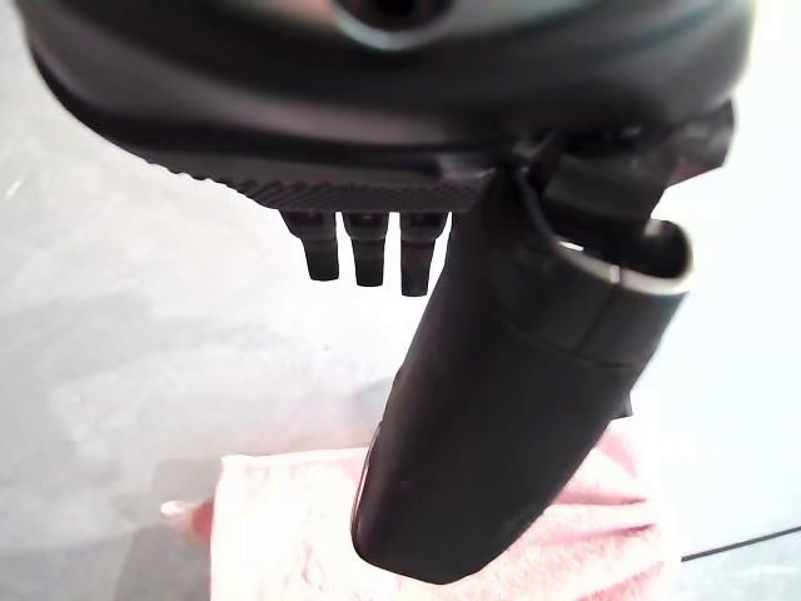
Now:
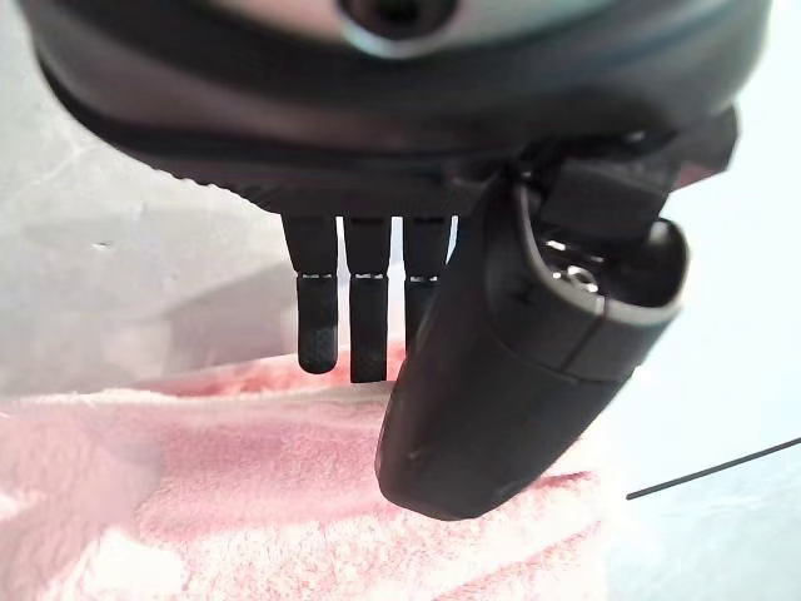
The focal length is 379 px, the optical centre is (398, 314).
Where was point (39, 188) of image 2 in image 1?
[19, 321]
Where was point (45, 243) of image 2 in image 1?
[19, 362]
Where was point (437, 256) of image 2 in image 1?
moved
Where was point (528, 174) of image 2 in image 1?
on the gripper
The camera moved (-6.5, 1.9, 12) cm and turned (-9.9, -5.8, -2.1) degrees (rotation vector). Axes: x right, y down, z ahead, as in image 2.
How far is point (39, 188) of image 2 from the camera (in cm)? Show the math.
Match in image 1: (19, 321)
Lens distortion: small
Without the rotation = (19, 321) rotated by (9.9, 5.8, 2.1) degrees = (85, 245)
Shift in y = 245 - 188 = 57 px
Pixels from centre = 245 - 314 = -69 px
Depth = (focal length * move down - pixels from centre * move ahead) / shift = (379 * 1.9 - (-69) * 12) / 57 = (720.1 - (-828)) / 57 = 1548.1 / 57 = 27.2 cm
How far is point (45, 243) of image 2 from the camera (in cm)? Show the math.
Match in image 1: (19, 362)
Lens distortion: small
Without the rotation = (19, 362) rotated by (9.9, 5.8, 2.1) degrees = (90, 283)
Shift in x = 90 - 45 = 45 px
Pixels from centre = 90 - 398 = -308 px
Depth = (focal length * move right - pixels from centre * move ahead) / shift = (379 * (-6.5) - (-308) * 12) / 45 = (-2463.5 - (-3696)) / 45 = 1232.5 / 45 = 27.4 cm
